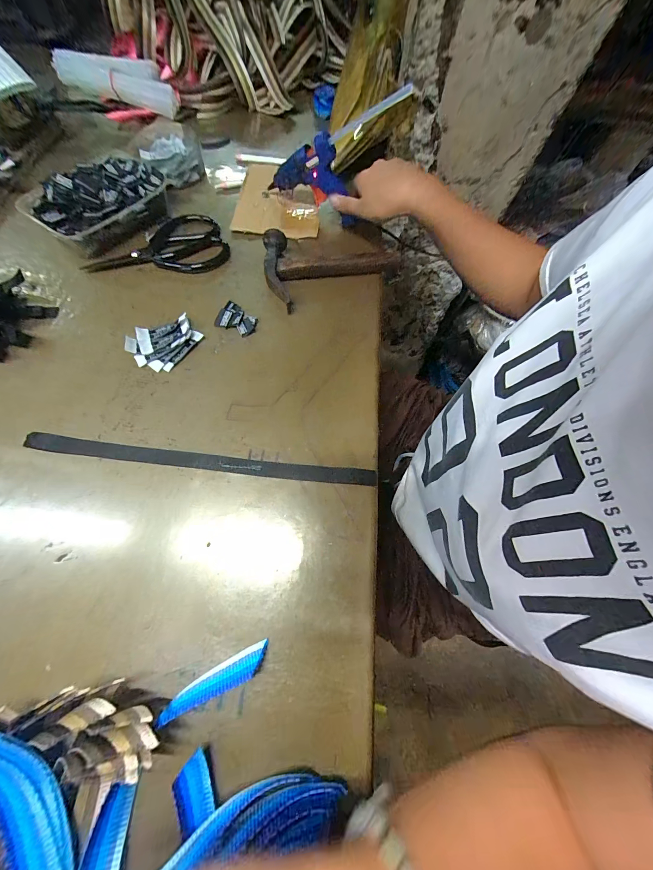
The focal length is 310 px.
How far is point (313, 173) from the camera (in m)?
0.42
